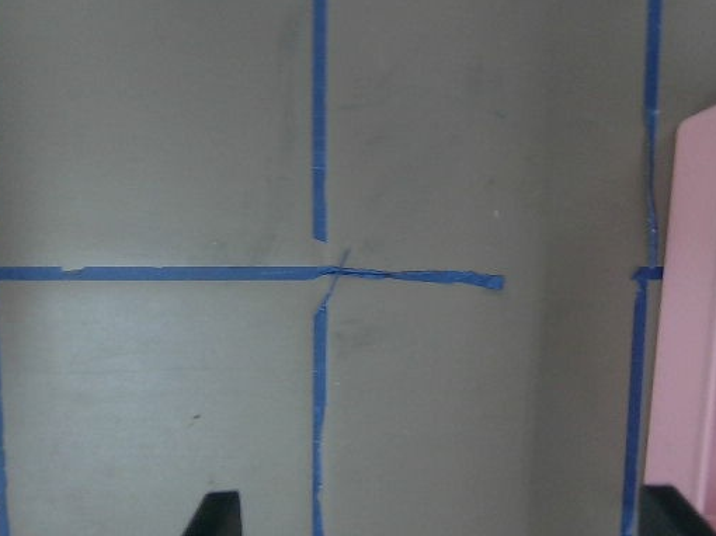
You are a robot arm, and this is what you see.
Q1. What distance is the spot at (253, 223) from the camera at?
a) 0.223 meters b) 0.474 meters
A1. b

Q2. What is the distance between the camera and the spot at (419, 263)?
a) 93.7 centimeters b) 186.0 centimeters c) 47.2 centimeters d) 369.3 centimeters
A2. c

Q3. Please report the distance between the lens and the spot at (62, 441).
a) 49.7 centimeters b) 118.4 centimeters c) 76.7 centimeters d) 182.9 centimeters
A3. a

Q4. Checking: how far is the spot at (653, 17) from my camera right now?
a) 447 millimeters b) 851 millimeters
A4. a

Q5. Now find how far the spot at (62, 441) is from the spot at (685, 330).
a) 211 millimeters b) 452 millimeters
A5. b

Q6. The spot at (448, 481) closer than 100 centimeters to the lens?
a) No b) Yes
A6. b

